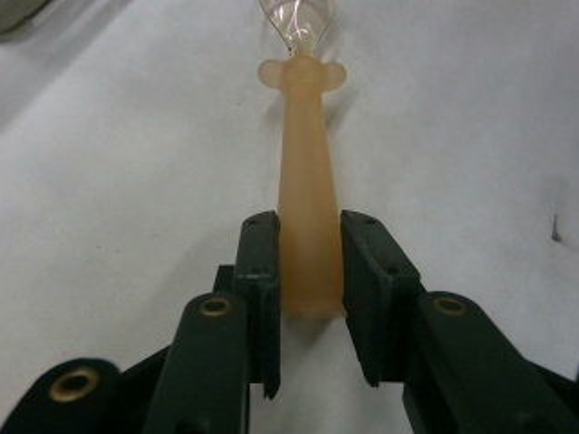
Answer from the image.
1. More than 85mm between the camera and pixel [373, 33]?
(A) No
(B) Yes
(B) Yes
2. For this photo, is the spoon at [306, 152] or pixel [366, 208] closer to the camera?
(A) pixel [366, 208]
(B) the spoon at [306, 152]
(B) the spoon at [306, 152]
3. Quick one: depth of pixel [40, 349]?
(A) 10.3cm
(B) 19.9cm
(A) 10.3cm
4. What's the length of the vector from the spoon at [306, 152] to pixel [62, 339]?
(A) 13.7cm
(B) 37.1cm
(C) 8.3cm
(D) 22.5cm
(C) 8.3cm
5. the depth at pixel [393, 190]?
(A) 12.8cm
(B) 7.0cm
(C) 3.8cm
(A) 12.8cm
